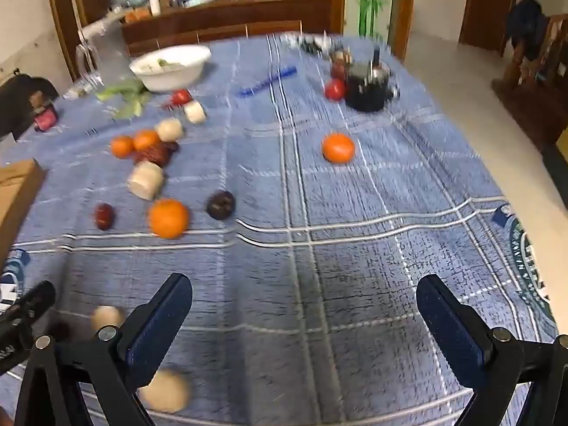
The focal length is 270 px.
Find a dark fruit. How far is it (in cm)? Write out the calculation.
Position in the image: (221, 205)
Opposite edges: (220, 191), (220, 220)
Size in pixels = 220 − 191 = 29 px
Physical size ≈ 2.6 cm
Distance from the camera = focal length × physical size ÷ size in pixels = 270 × 2.6 ÷ 29 = 24.2 cm
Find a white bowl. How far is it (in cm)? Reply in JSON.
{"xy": [177, 75], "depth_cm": 38.3}
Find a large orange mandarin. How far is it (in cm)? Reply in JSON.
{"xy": [167, 215], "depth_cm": 20.9}
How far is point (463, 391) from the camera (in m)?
0.126
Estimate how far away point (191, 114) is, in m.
0.329
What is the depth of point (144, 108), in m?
0.380
